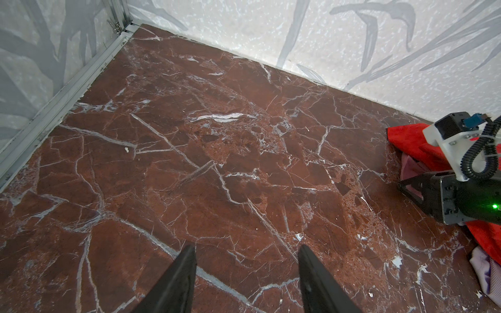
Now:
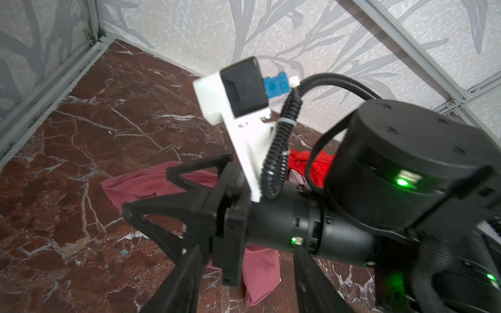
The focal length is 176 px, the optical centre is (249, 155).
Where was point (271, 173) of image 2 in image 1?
moved
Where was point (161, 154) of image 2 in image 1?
[197, 178]
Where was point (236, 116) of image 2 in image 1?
moved
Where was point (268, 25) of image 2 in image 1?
out of view
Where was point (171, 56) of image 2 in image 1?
[208, 37]
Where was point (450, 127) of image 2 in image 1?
moved
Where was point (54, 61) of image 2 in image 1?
[75, 63]
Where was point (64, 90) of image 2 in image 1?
[75, 96]
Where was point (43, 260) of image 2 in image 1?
out of view
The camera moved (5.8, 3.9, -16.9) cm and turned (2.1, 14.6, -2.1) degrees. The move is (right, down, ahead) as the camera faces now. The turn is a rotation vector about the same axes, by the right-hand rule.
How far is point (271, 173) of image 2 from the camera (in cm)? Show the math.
Match in image 1: it moved, so can't triangulate
Depth by eye ≈ 11.7 cm
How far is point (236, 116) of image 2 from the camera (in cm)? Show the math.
Match in image 1: it moved, so can't triangulate
Depth by eye ≈ 11.7 cm
